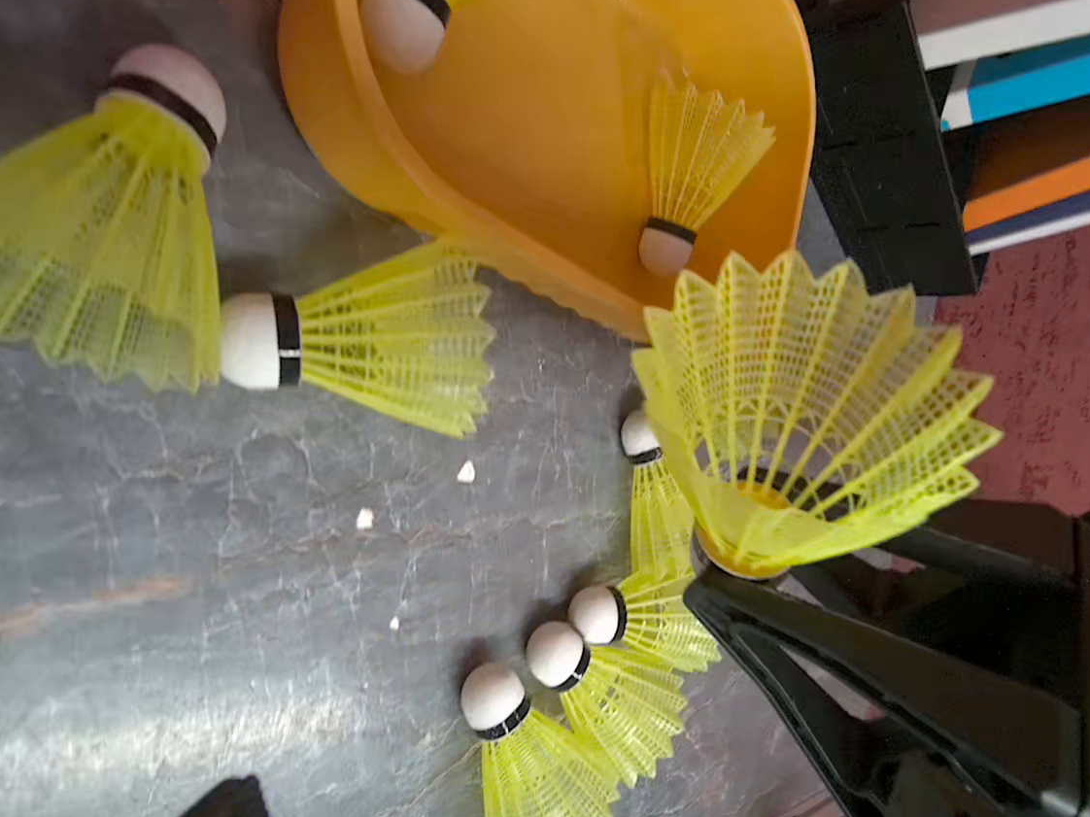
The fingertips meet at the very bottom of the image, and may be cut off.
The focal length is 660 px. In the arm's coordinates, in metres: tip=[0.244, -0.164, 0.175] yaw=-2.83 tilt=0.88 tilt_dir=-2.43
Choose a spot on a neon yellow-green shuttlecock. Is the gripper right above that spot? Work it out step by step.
Neon yellow-green shuttlecock: pixel (813, 404)
Where the gripper would land: (191, 551)
Offset right in the image ≈ 0.069 m
Offset up in the image ≈ 0.048 m
Image right, in the arm's axes = (cos(yaw), sin(yaw)) = (cos(-2.83), sin(-2.83)) = (-0.952, -0.307)
Image up, in the arm's axes = (-sin(yaw), cos(yaw)) = (0.307, -0.952)
Move = offset right · image right + offset up · image up = 0.069 · (-0.952, -0.307) + 0.048 · (0.307, -0.952) = (-0.051, -0.067) m
New position = tip + move = (0.244, -0.164) + (-0.051, -0.067) = (0.193, -0.231) m
Distance to move = √((-0.051)² + (-0.067)²) = 0.084 m
Lined up (within 0.02 m)? 0.084 ≥ 0.02, so no
